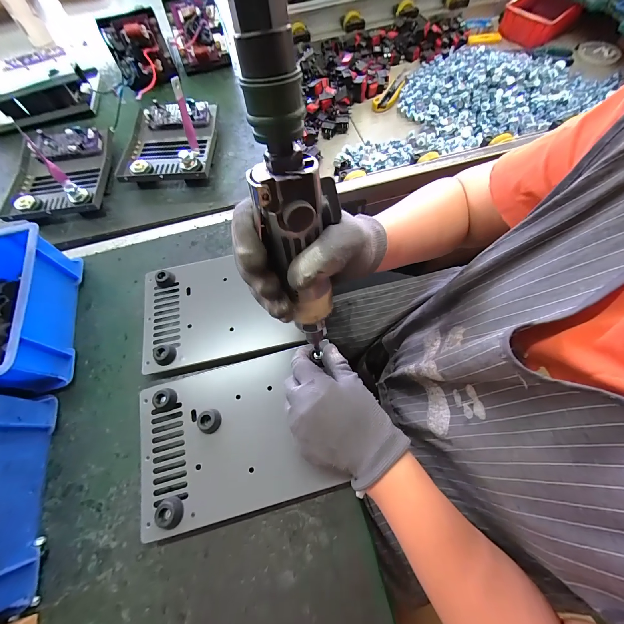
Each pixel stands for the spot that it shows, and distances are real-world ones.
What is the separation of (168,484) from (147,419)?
7.2 centimetres

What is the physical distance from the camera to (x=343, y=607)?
0.262m

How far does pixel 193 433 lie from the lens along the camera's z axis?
31.0 centimetres

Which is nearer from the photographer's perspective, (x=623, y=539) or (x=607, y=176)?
(x=623, y=539)

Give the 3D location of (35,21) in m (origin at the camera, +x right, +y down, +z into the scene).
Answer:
(-0.656, -0.689, 0.644)

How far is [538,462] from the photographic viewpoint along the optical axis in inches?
7.98

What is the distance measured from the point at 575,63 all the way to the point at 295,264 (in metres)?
1.025

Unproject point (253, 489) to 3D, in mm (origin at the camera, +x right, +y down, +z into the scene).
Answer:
(-59, 178, 286)

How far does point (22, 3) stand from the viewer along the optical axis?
2.002 ft

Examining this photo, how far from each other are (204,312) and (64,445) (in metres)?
0.215

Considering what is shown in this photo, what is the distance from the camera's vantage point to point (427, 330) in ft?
1.246

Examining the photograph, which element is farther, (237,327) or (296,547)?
(237,327)

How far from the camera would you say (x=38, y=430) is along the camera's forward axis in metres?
0.314

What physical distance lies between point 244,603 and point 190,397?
0.198 m

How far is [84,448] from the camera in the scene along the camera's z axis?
32.3cm

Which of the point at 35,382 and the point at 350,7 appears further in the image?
the point at 350,7

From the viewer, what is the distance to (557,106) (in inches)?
23.73

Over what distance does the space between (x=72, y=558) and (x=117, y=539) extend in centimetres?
4.6

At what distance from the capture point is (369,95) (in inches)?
26.16

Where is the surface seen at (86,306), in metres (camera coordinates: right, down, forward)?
(-0.319, -0.009, 0.394)

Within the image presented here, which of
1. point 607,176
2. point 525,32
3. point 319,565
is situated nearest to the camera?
point 607,176

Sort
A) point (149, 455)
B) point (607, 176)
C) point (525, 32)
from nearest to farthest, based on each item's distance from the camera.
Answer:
1. point (607, 176)
2. point (149, 455)
3. point (525, 32)

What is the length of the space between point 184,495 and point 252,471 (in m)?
0.071
